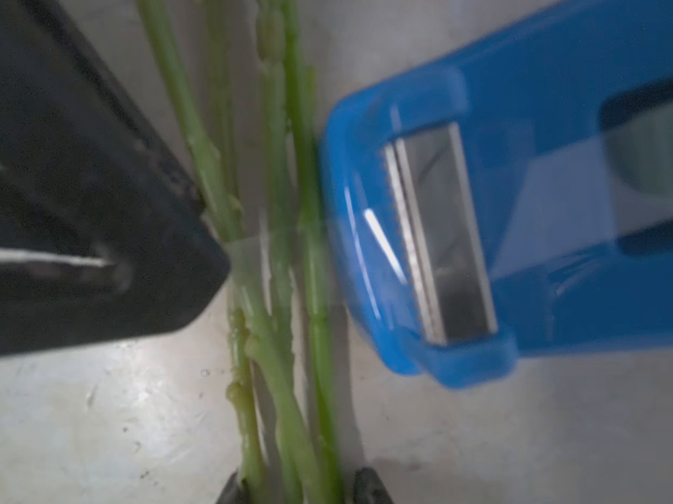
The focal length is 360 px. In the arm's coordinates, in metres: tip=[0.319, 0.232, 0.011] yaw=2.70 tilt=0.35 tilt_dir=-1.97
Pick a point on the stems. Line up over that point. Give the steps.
Stems: pixel (316, 319)
Going straight down, the gripper lands at: (308, 468)
Error right in the picture ≈ 0.001 m
Error up in the picture ≈ 0.039 m
Picture right, in the arm's axes = (cos(yaw), sin(yaw)) = (cos(2.70), sin(2.70)) = (-0.904, 0.427)
Picture up, in the arm's axes = (-sin(yaw), cos(yaw)) = (-0.427, -0.904)
Move = error right × picture right + error up × picture up = 0.001 × (-0.904, 0.427) + 0.039 × (-0.427, -0.904) = (-0.018, -0.035) m
Target = tip + move = (0.319, 0.232) + (-0.018, -0.035) = (0.301, 0.197) m
Distance to move = √((-0.018)² + (-0.035)²) = 0.039 m
Lined up already (within 0.02 m)? 0.039 ≥ 0.02, so no
